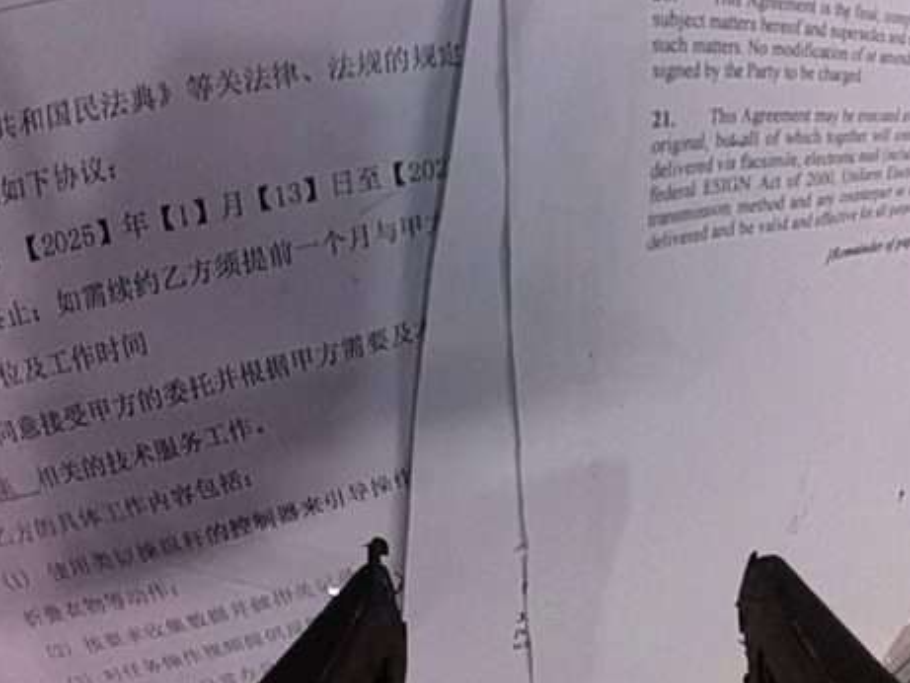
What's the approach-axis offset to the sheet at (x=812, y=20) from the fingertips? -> 6.9 cm
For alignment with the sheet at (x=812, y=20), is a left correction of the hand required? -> no
